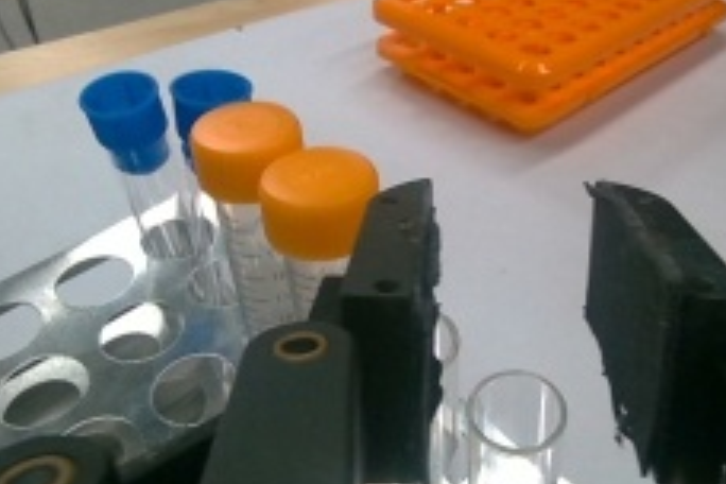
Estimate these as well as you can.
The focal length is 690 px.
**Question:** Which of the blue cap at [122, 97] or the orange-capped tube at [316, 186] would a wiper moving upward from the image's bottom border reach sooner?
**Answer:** The orange-capped tube

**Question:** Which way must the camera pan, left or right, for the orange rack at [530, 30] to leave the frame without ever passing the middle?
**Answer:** Left

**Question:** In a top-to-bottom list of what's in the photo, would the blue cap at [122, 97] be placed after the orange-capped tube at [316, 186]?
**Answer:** No

